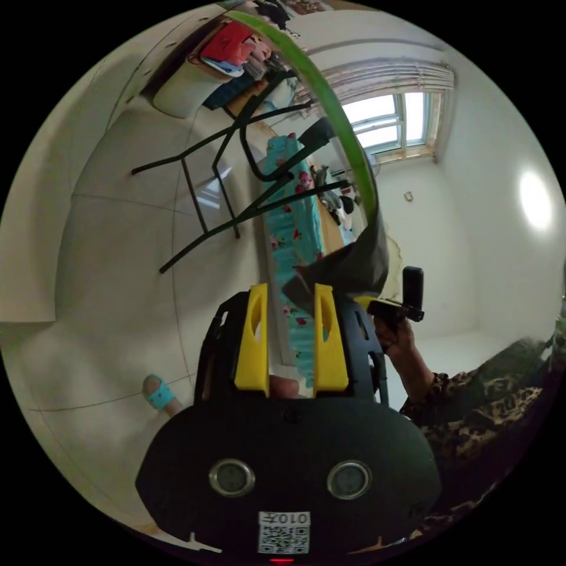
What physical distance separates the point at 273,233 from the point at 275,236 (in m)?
0.031

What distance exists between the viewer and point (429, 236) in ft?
8.368

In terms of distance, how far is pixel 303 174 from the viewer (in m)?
1.081

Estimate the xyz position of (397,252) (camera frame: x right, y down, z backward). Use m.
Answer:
(2.293, -0.757, -2.864)

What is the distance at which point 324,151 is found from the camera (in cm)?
247.0

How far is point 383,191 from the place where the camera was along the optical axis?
2970mm

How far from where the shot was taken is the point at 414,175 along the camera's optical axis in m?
2.518

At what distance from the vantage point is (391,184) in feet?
9.342

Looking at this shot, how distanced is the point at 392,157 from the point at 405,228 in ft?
5.612

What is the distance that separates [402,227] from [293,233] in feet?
9.964

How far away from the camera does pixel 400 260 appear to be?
2.855 metres

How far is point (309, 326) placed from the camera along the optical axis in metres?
1.234

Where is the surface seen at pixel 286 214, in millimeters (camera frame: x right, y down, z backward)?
(11, -603, -1257)

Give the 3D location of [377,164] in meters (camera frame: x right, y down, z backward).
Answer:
(1.720, -2.306, -2.256)

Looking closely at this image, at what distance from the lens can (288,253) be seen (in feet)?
4.215
